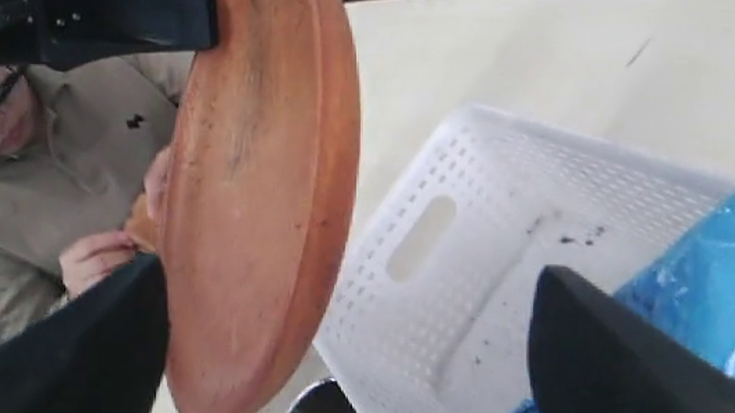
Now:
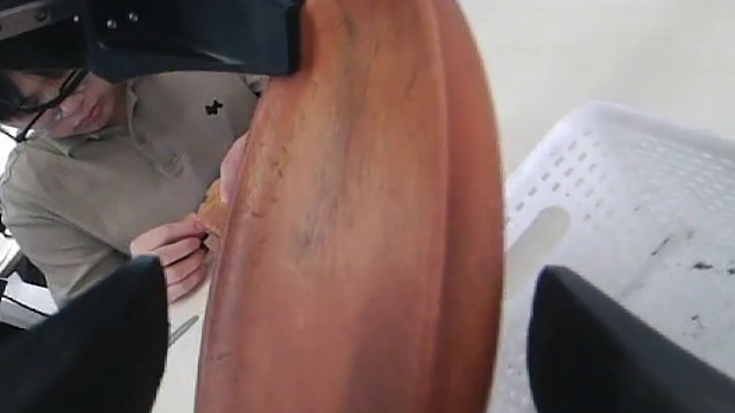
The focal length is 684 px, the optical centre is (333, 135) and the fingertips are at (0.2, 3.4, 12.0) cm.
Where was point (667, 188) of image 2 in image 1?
[534, 175]
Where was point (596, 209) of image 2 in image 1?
[477, 196]
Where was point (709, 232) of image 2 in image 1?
[571, 211]
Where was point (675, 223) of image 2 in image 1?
[543, 204]
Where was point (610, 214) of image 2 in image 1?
[489, 200]
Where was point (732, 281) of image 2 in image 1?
[589, 251]
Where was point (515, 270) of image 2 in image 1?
[413, 254]
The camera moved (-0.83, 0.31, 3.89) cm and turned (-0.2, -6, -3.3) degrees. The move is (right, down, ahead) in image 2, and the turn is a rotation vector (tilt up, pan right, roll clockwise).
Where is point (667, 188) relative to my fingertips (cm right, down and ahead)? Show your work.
Same point in image 1: (534, 175)
Lens distortion: small
Without the rotation = (534, 175) rotated by (0.2, 6, 3.3) degrees = (612, 188)
Shift in x = 612 - 667 = -55 px
Pixels from centre = 612 - 333 = 279 px
Depth = (focal length * move right - pixels from centre * move ahead) / shift = (684 * (-0.83) - 279 * 3.89) / (-55) = (-567.72 - 1085.31) / (-55) = -1653.03 / (-55) = 30.1 cm
Right of the camera ≈ 14.6 cm
Down from the camera ≈ 2.3 cm
From the fingertips = (right, down, depth) - fingertips = (14.6, 2.3, 30.1) - (0.2, 3.4, 12.0) = (14.4, -1.1, 18.1) cm
Between the fingers? no
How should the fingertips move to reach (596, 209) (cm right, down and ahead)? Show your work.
Same point in image 1: (477, 196)
Lens distortion: small
Without the rotation = (477, 196) rotated by (0.2, 6, 3.3) degrees = (550, 206)
Shift in x = 550 - 596 = -46 px
Pixels from centre = 550 - 333 = 217 px
Depth = (focal length * move right - pixels from centre * move ahead) / shift = (684 * (-0.83) - 217 * 3.89) / (-46) = (-567.72 - 844.13) / (-46) = -1411.85 / (-46) = 30.7 cm
Right of the camera = (x - centre x) * depth / focal length = (596 - 333) * 30.7 / 684 = 11.8 cm
Down from the camera = (y - centre y) * depth / focal length = (209 - 135) * 30.7 / 684 = 3.3 cm
From the fingertips = (right, down, depth) - fingertips = (11.8, 3.3, 30.7) - (0.2, 3.4, 12.0) = (11.6, -0.1, 18.7) cm
Between the fingers? no
